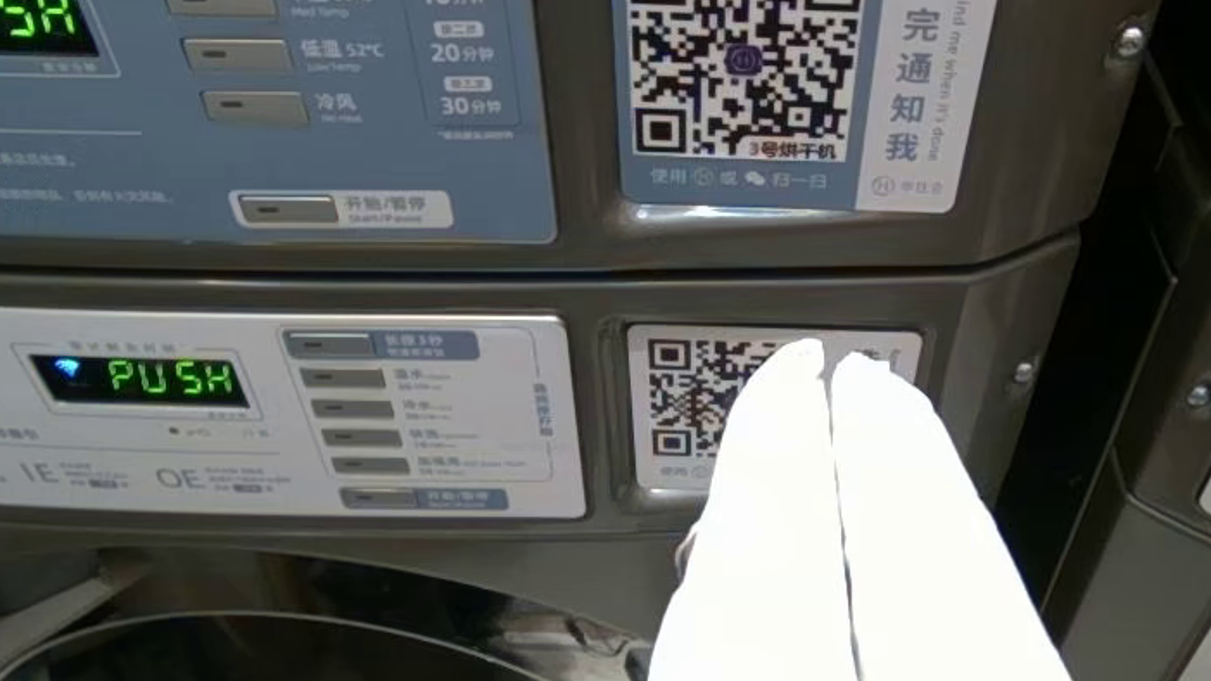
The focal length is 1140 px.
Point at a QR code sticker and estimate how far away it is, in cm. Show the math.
Position in the image: (741, 14)
Opposite edges: (629, 49), (860, 58)
Size in pixels = sqrt((860 - 629)**2 + (58 - 49)**2) = 231 px
Physical size ~ 6.1 cm
Distance = focal length * physical size / size in pixels = 1140 * 6.1 / 231 = 30.1 cm
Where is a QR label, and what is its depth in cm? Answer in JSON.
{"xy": [695, 363], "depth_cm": 39.0}
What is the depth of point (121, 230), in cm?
33.8
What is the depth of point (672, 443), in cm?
42.1
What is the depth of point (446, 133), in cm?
31.2
